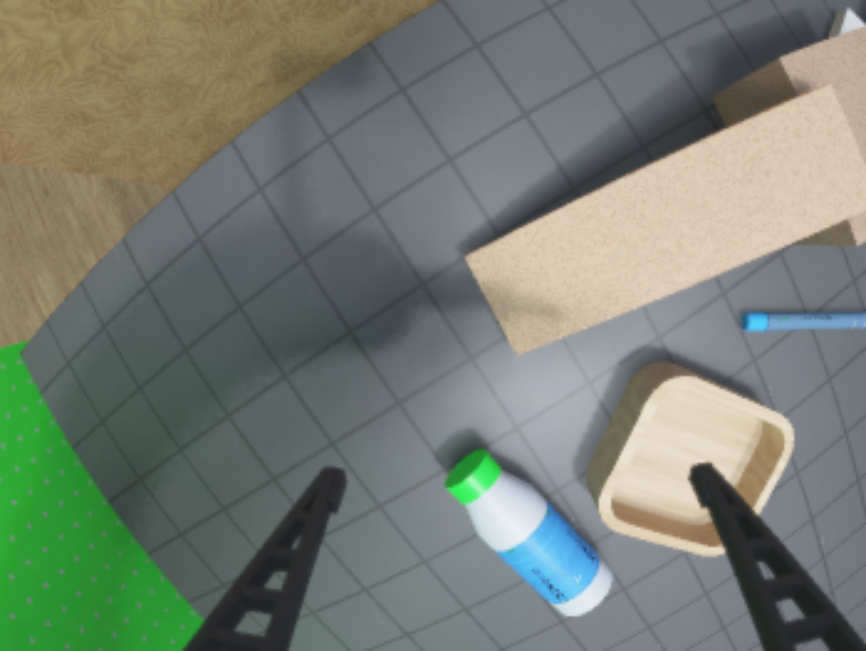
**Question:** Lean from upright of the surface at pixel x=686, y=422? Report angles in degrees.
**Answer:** 90

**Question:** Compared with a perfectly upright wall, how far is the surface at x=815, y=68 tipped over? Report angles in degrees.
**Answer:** 90

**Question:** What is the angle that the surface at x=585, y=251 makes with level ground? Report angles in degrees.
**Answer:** 24

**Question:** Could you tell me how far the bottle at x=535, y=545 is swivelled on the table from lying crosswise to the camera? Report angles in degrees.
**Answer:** 49

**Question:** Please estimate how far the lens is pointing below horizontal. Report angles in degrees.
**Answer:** 80

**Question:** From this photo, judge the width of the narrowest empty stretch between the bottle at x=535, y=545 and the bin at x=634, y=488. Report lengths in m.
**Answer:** 0.019

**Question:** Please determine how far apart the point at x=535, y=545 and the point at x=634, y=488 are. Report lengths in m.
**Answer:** 0.076

